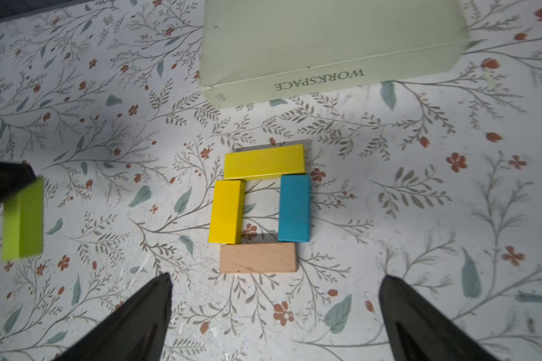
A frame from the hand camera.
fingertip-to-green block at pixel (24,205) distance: 20 centimeters
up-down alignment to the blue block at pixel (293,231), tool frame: down by 6 centimeters
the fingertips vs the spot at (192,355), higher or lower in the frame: higher
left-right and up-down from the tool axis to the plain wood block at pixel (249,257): left by 3 centimeters and down by 8 centimeters
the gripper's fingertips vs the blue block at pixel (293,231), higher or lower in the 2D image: lower
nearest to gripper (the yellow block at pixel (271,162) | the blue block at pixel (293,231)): the blue block
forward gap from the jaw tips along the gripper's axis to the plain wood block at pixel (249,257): 9 centimeters
